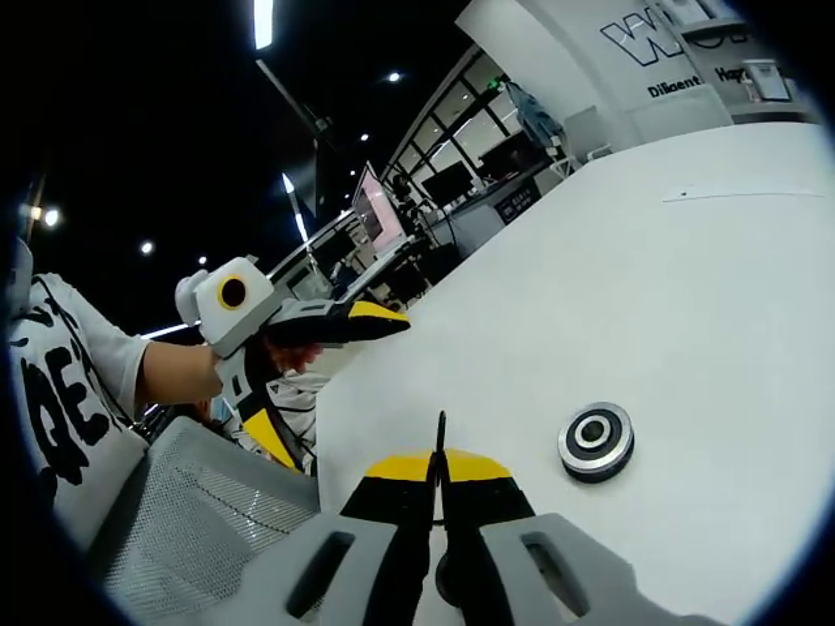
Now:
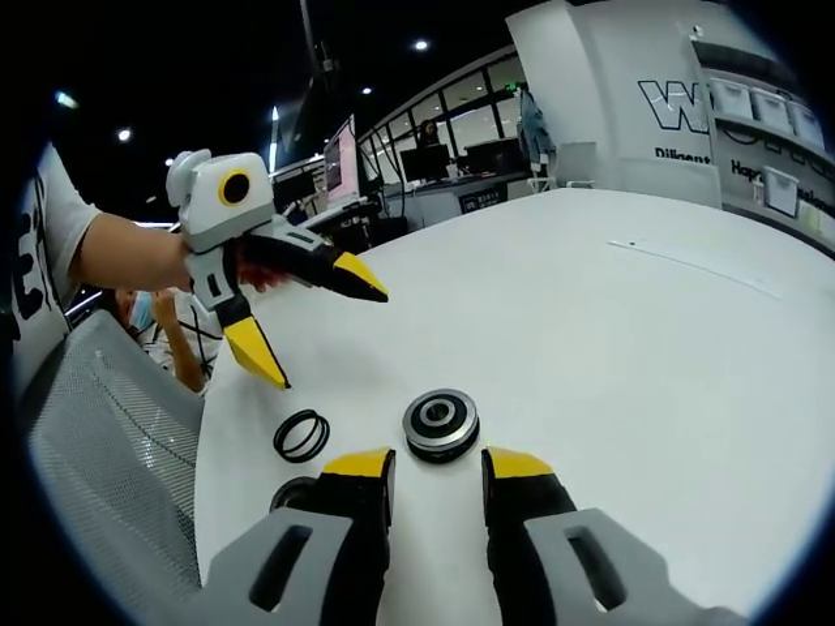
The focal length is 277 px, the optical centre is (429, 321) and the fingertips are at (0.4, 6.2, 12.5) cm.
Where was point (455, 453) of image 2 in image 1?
[613, 472]
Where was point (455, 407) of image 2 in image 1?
[610, 424]
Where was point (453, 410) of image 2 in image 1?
[608, 427]
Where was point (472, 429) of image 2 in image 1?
[629, 444]
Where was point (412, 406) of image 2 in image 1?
[565, 427]
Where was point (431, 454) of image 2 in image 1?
[590, 475]
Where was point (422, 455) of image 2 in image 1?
[581, 477]
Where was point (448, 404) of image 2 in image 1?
[602, 421]
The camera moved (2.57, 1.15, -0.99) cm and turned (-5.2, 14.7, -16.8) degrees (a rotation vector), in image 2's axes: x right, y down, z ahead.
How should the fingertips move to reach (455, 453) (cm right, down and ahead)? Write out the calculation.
In image 1: (613, 472)
Lens distortion: too large to triangulate
Depth by eye ≈ 13.6 cm
Right of the camera ≈ 1.4 cm
Down from the camera ≈ 7.1 cm
Offset = (right, down, depth) − fingertips = (1.4, 7.1, 13.6) − (0.4, 6.2, 12.5) = (1.0, 0.9, 1.1) cm
Between the fingers? maybe
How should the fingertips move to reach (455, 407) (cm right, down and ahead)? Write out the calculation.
In image 1: (610, 424)
Lens distortion: too large to triangulate
Depth by eye ≈ 14.7 cm
Right of the camera ≈ 1.4 cm
Down from the camera ≈ 4.8 cm
Offset = (right, down, depth) − fingertips = (1.4, 4.8, 14.7) − (0.4, 6.2, 12.5) = (1.0, -1.4, 2.2) cm
Between the fingers? no
